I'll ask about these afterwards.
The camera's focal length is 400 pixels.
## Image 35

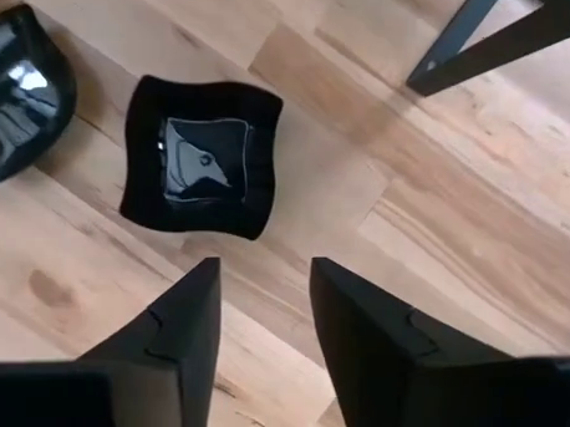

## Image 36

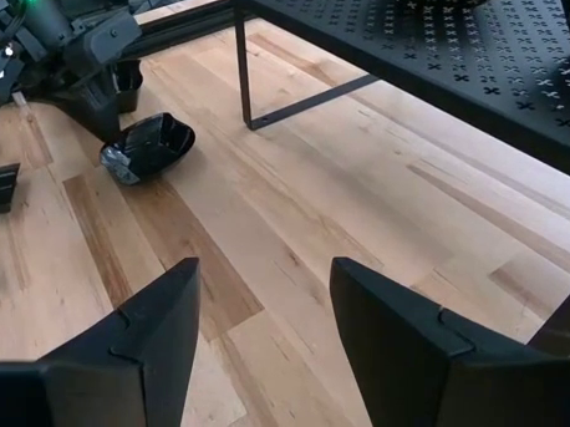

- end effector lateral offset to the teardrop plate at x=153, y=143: left: 0.084 m
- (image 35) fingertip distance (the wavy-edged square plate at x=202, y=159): 0.163 m
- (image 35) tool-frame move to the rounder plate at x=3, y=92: left: 0.152 m, then up: 0.033 m, then forward: 0.157 m
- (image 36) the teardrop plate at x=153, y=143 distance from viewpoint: 0.371 m
